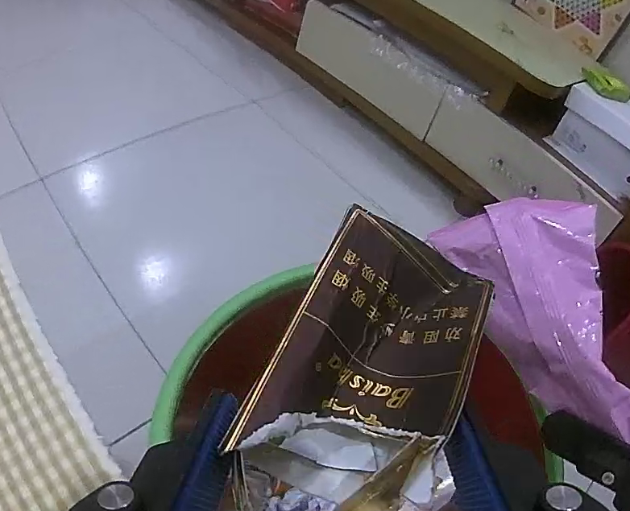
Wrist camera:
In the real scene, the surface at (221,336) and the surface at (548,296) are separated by 0.177 m, point to point.
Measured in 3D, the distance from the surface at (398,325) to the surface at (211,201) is 0.927 m.
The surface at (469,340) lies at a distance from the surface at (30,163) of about 1.115 m.
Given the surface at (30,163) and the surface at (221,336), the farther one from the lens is the surface at (30,163).
